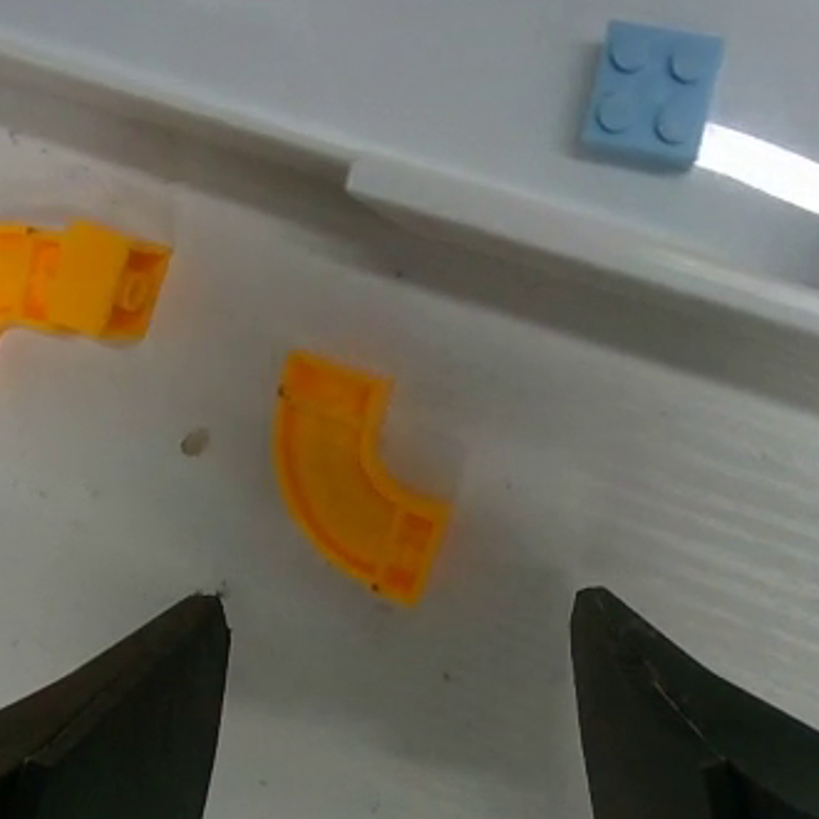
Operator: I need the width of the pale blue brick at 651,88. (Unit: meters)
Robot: 0.016
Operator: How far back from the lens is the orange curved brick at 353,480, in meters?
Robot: 0.157
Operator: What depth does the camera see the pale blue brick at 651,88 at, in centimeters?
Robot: 13.2
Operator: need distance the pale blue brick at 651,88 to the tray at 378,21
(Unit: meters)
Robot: 0.043
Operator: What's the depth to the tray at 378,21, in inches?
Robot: 5.7
